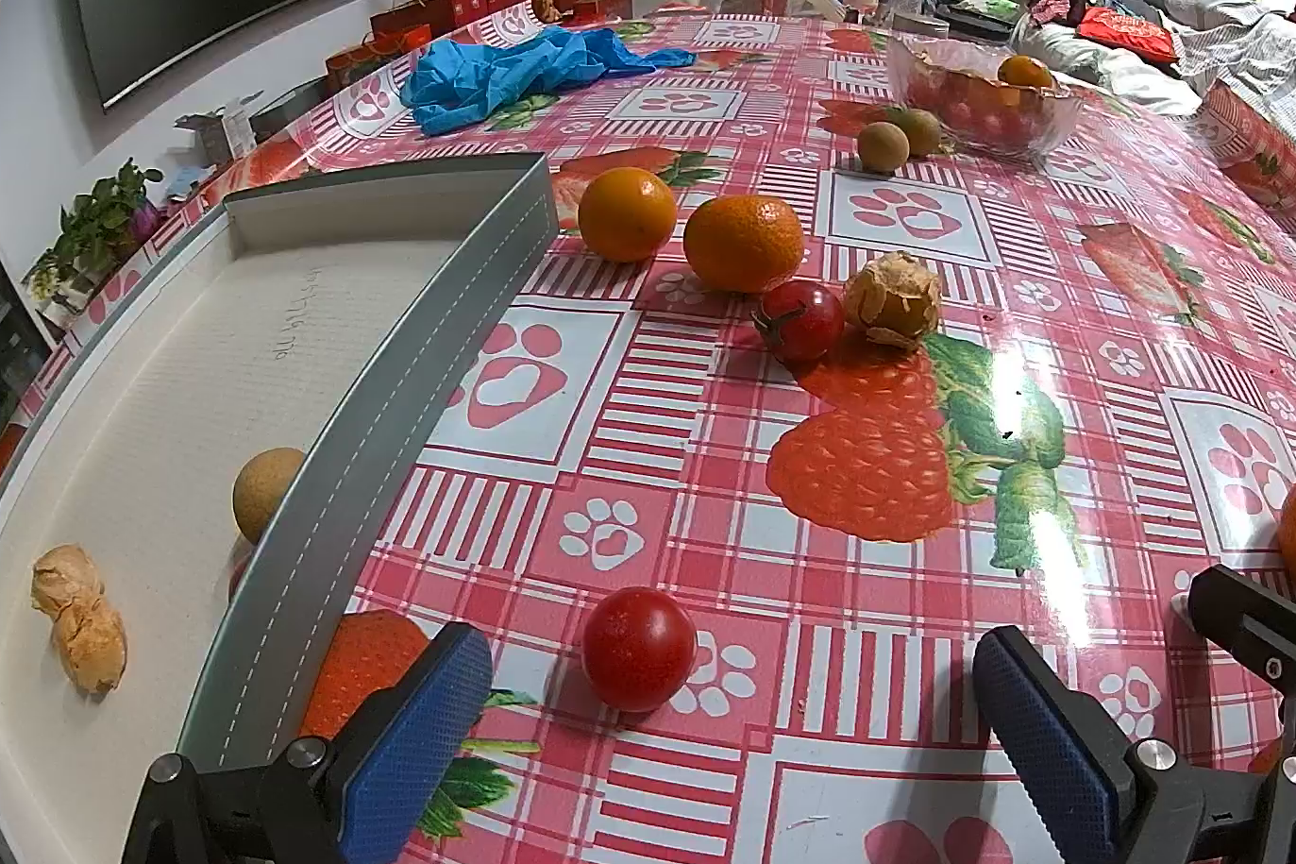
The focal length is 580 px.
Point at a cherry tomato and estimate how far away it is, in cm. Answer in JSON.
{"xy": [639, 649], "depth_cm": 9.7}
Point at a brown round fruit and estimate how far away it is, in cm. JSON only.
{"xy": [266, 493], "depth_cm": 10.4}
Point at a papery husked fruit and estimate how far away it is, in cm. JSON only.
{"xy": [895, 300], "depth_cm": 15.2}
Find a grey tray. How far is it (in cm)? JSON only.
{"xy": [415, 356], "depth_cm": 13.3}
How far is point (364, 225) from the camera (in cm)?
20.5
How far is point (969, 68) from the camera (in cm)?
30.4
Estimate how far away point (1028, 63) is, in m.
0.268
